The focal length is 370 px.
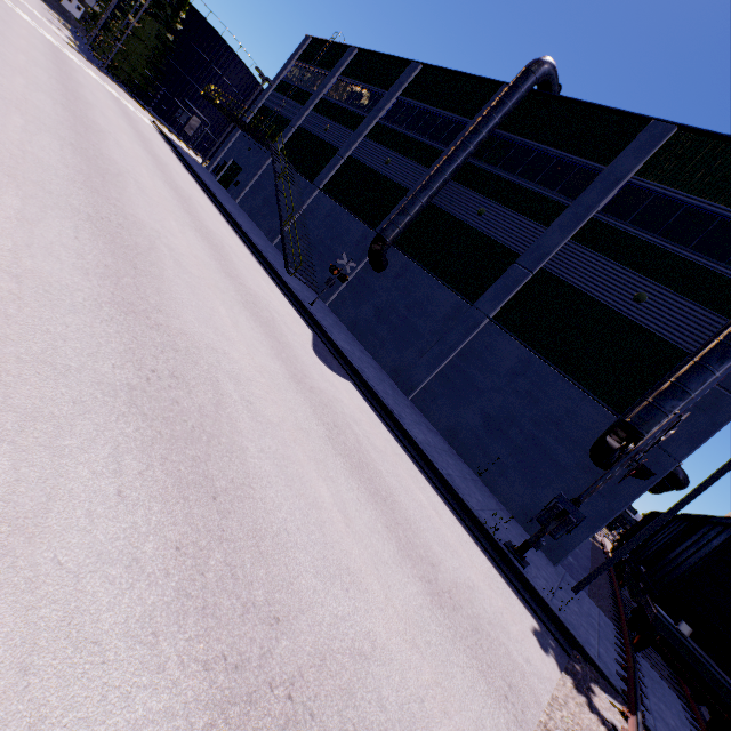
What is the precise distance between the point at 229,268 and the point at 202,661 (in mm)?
11195

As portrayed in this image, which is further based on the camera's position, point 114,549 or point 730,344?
point 730,344

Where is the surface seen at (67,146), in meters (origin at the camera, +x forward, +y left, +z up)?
(9.38, 7.63, 5.61)

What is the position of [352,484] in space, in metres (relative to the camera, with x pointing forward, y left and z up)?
(6.31, 0.23, -2.06)

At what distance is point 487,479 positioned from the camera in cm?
1382

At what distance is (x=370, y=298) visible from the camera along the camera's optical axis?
19.6m

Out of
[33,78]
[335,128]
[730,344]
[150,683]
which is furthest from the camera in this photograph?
[335,128]

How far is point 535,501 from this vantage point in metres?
12.8

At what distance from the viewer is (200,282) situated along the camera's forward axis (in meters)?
8.72

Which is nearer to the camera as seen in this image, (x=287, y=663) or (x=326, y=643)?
(x=287, y=663)

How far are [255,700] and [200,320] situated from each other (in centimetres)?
597

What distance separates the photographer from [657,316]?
497 inches

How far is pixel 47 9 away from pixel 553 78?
3015 inches

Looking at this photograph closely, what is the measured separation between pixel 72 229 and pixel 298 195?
73.2ft

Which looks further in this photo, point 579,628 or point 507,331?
point 507,331

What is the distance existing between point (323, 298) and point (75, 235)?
50.8 feet

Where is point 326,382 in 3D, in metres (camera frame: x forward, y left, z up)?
(9.98, 1.08, -0.45)

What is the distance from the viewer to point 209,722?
2.29 metres

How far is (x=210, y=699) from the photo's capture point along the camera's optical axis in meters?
2.38

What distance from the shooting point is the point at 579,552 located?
65.1ft

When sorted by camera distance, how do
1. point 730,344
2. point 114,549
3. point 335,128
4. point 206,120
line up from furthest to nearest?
point 206,120 > point 335,128 > point 730,344 > point 114,549

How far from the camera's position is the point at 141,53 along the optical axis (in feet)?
131

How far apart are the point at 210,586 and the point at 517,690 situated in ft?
16.0
